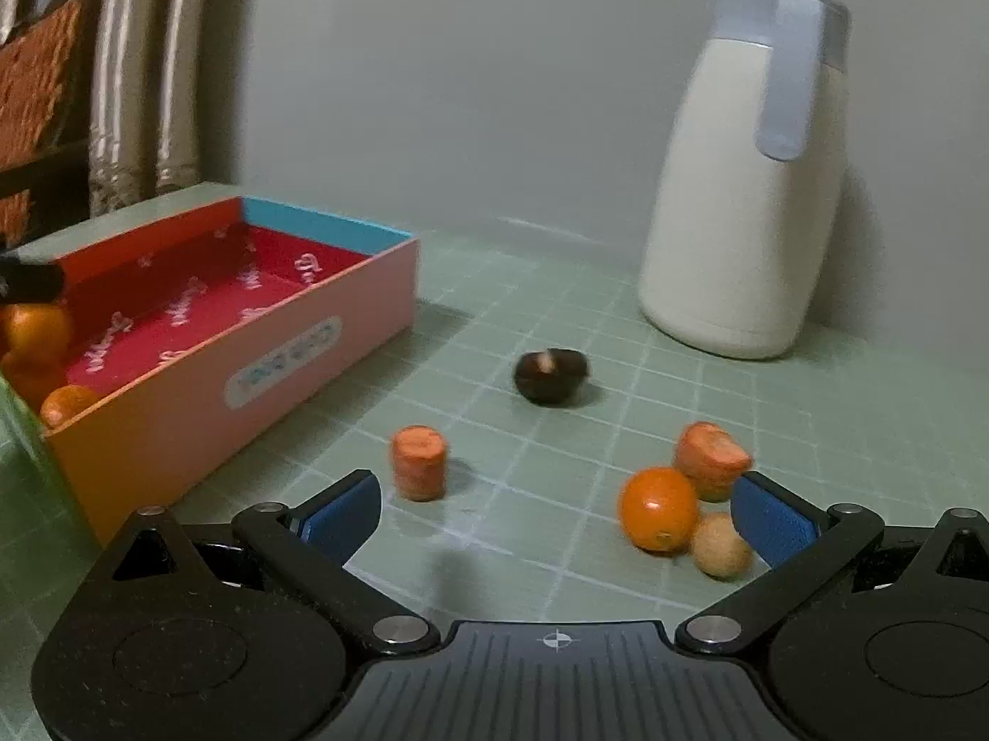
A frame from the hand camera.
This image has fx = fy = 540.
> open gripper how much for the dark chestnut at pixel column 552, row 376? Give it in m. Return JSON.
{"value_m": 0.038}
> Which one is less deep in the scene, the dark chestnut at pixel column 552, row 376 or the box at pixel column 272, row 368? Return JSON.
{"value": "box"}
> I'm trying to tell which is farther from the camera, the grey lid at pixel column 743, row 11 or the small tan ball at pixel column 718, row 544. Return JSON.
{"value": "grey lid"}
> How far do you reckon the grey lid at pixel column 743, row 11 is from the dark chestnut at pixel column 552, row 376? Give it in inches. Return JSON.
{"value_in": 10.3}
